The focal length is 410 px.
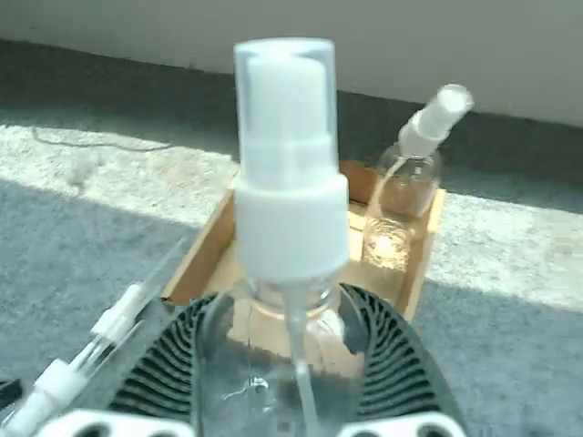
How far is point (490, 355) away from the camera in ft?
0.903

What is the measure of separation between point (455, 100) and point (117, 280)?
10.36 inches

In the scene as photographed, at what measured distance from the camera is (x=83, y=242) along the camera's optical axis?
0.333 meters

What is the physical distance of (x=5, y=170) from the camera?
0.381 metres

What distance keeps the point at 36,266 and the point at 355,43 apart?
1.104ft

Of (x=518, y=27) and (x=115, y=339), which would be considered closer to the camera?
(x=115, y=339)

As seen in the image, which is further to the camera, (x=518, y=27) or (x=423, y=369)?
(x=518, y=27)

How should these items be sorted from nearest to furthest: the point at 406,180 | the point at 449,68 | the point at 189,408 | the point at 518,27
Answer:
1. the point at 189,408
2. the point at 406,180
3. the point at 518,27
4. the point at 449,68

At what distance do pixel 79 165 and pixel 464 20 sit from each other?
0.366 metres

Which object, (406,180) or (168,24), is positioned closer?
(406,180)

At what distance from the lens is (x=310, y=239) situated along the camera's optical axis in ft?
0.291

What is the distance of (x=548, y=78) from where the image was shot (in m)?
0.373

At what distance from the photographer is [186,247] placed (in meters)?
0.329

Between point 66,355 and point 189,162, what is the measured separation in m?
0.186

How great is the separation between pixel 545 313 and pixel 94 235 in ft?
1.145

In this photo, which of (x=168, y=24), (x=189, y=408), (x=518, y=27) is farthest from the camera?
(x=168, y=24)

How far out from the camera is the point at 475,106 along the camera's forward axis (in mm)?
414

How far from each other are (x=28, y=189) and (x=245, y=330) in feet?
1.177

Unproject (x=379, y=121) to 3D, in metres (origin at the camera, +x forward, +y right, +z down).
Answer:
(0.410, 0.078, -0.098)

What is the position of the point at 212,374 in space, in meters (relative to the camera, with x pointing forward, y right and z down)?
(0.090, -0.019, 0.034)

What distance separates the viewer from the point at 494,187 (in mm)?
359

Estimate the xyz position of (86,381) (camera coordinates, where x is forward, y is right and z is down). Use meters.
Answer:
(0.251, -0.131, 0.099)

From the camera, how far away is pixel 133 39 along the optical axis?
455 millimetres
